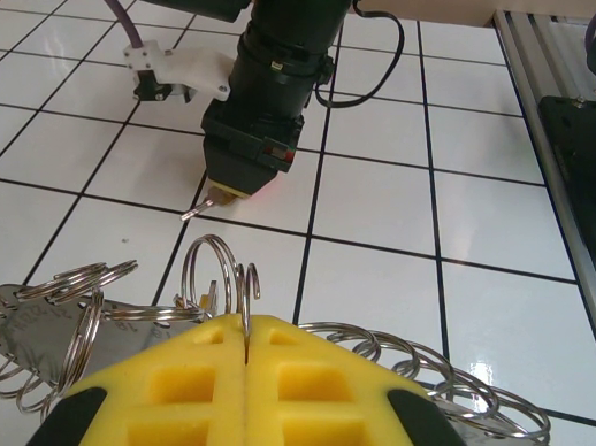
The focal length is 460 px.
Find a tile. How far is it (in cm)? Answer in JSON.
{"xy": [499, 224], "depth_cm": 37.2}
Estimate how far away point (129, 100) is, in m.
0.495
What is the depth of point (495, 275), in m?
0.339
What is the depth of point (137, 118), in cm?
47.3
